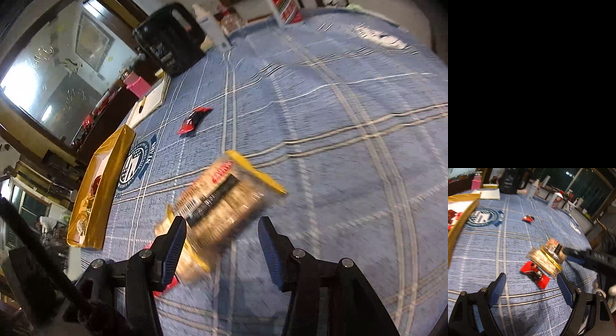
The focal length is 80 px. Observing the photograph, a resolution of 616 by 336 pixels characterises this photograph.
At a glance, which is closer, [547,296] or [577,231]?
[547,296]

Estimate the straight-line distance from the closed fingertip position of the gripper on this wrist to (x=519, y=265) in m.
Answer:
0.040

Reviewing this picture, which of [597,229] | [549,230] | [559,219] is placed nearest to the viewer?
[549,230]

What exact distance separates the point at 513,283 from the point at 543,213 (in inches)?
15.09

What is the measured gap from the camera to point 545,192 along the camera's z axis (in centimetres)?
121.6

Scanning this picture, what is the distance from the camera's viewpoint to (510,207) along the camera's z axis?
0.972 ft

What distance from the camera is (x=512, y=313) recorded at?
99 mm

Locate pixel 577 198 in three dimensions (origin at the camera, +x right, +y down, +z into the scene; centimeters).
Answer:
(93.4, -111.1, 115.8)

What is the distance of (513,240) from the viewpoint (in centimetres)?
19.4

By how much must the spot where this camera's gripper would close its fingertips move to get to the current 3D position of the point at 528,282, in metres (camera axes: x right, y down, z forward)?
(-0.006, 0.023, 0.016)

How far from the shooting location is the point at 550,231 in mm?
307

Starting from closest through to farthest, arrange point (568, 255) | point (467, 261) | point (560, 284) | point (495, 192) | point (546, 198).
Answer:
point (560, 284) → point (467, 261) → point (568, 255) → point (495, 192) → point (546, 198)

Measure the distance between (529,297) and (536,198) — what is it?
630 mm

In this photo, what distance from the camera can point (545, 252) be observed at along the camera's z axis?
199mm

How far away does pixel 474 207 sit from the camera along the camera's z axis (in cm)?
19.0

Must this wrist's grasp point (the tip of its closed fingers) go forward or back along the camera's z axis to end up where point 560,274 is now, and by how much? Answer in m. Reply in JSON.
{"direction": "back", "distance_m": 0.029}

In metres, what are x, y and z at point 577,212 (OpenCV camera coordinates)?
(0.941, -0.831, 1.295)

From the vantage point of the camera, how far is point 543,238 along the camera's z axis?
25.2 cm

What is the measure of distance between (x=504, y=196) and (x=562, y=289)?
51.8cm

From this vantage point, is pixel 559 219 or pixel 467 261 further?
pixel 559 219

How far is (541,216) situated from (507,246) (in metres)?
0.267

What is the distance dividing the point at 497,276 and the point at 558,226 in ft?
1.189

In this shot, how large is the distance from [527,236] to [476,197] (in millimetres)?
289

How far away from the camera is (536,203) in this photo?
0.486 m

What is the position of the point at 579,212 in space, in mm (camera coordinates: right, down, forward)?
(979, -821, 1295)

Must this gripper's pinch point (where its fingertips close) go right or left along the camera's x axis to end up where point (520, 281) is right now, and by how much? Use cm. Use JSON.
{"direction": "left", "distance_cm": 2.1}

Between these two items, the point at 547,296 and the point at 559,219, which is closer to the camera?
the point at 547,296
